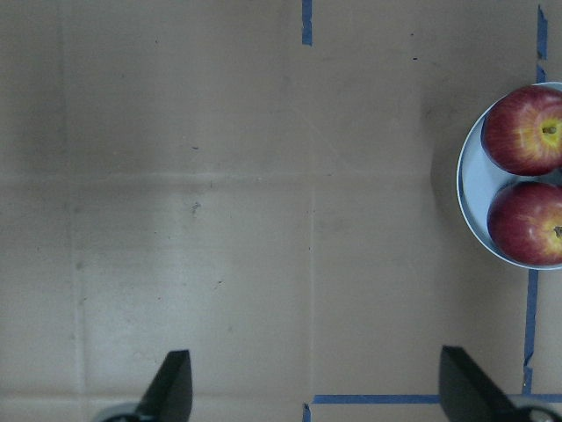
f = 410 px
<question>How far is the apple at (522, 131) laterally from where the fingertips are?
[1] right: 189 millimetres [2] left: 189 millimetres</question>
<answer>[1]</answer>
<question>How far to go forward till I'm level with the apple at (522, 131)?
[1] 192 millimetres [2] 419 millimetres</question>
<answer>[1]</answer>
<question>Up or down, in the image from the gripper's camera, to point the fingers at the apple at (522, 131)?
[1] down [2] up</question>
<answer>[2]</answer>
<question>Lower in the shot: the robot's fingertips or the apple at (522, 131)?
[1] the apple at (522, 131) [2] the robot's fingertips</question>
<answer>[2]</answer>
